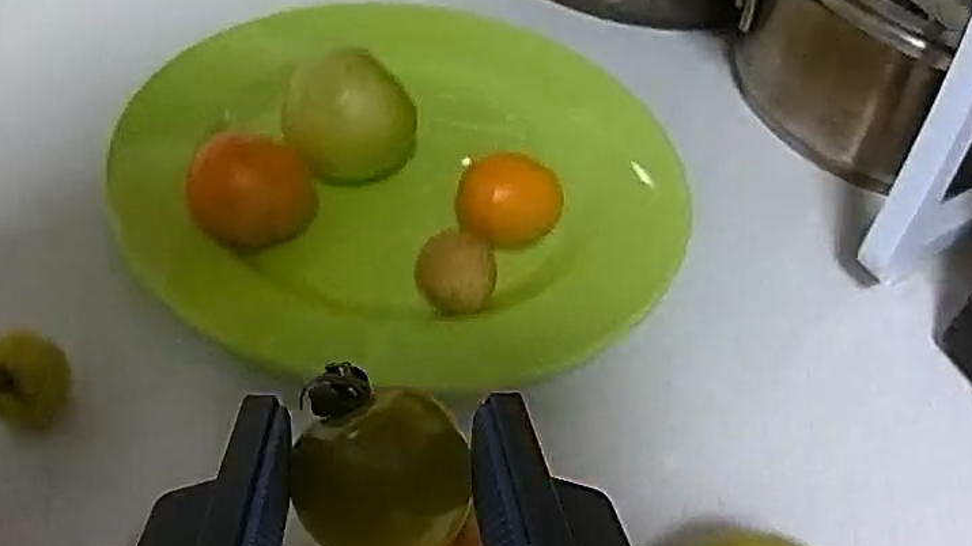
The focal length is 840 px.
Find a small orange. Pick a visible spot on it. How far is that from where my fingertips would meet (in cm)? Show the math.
Where the fingertips would meet: pixel (388, 421), depth ≈ 12.9 cm
Small orange: pixel (507, 198), depth ≈ 28.2 cm
Forward = object depth − fingertip depth = 28.2 − 12.9 = 15.3 cm
Right of the fingertips ≈ 4.2 cm
Down from the fingertips ≈ -3.4 cm
Total distance = √(forward² + right² + down²) = √(15.3² + 4.2² + (-3.4)²) = 16.2 cm
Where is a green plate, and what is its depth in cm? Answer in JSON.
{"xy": [303, 303], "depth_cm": 26.6}
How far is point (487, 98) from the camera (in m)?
0.368
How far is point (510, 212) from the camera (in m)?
0.282
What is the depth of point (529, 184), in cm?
28.4
